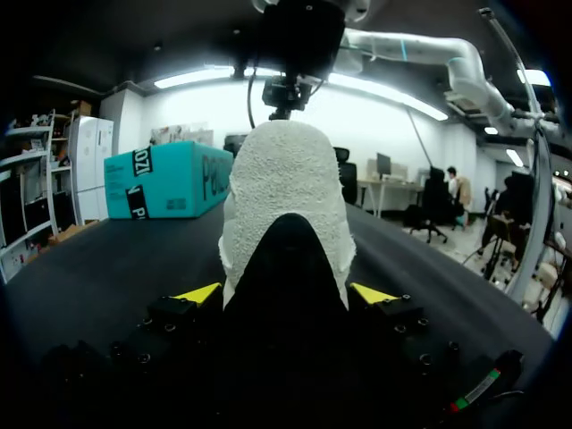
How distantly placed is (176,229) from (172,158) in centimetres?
14.5

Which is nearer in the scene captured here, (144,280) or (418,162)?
(144,280)

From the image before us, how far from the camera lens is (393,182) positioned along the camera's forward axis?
9.440 ft

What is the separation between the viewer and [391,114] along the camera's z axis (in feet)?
9.600

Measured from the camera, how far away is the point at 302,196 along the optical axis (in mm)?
87

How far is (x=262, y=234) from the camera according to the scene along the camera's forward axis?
0.276 ft

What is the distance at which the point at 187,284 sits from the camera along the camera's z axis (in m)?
0.145

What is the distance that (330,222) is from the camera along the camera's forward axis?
0.291 ft

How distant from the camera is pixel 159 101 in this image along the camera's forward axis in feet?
8.035

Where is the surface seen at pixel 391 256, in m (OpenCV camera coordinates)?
(0.128, 0.045, 0.204)

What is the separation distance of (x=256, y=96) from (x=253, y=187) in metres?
3.314

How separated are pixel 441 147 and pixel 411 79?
1.859 metres

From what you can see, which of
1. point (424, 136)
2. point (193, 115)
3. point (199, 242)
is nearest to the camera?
point (199, 242)

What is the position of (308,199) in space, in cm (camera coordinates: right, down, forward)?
(1.0, -0.9, 8.7)

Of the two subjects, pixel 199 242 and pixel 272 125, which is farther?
pixel 199 242

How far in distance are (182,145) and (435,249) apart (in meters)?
0.476

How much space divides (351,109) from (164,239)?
3581mm

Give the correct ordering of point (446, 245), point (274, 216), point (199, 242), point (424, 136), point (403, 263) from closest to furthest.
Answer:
point (274, 216)
point (403, 263)
point (199, 242)
point (446, 245)
point (424, 136)

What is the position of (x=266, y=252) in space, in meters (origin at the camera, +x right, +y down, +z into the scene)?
(-0.009, 0.014, 0.079)

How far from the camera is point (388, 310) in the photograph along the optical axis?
65mm

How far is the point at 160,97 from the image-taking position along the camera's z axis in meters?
2.431

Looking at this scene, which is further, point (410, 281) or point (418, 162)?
point (418, 162)

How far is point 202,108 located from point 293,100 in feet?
11.162
